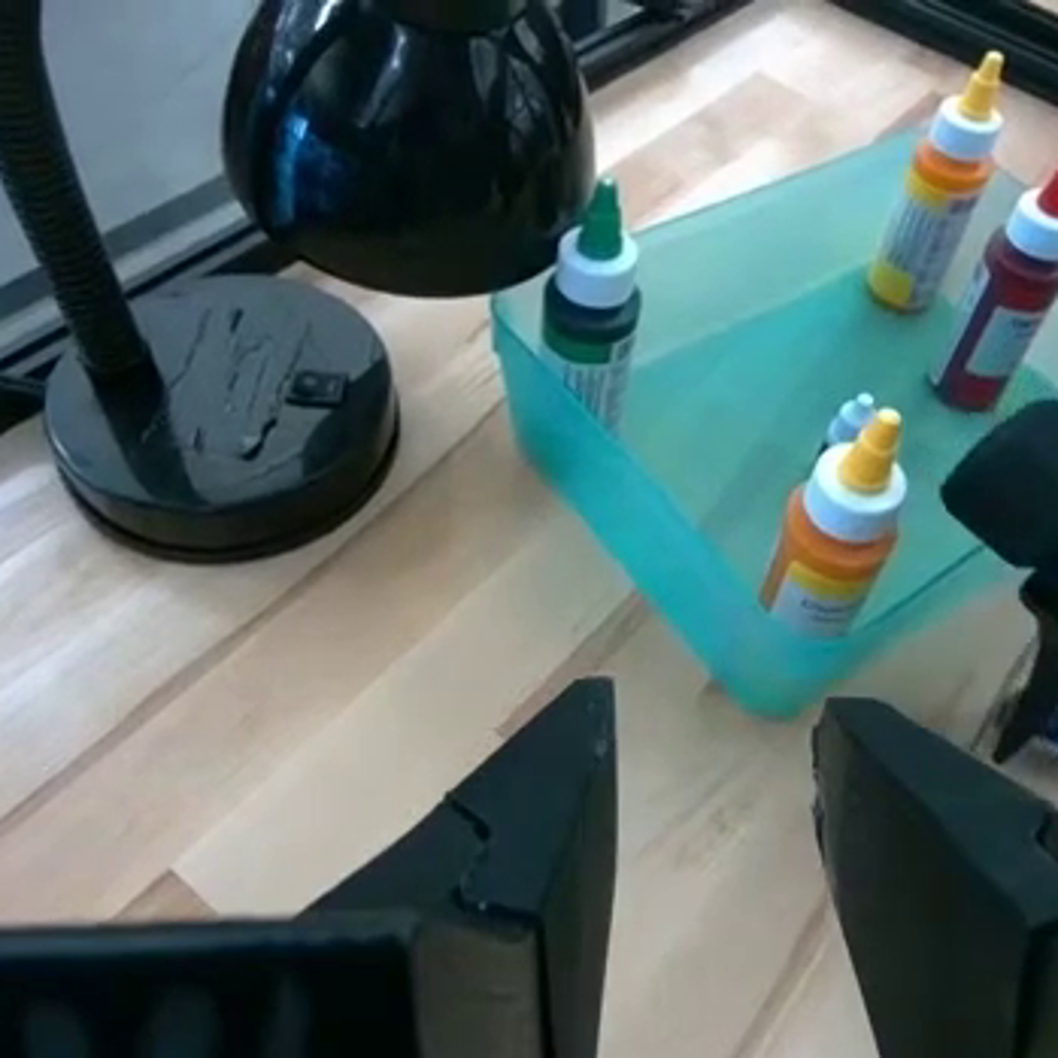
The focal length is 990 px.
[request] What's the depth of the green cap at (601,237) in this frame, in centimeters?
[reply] 32.4cm
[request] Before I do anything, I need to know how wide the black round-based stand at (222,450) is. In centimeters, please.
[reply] 11.9cm
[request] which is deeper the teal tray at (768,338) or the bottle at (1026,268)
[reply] the teal tray
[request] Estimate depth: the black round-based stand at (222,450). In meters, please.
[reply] 0.349m
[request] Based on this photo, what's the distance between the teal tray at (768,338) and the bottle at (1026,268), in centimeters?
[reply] 11.7cm
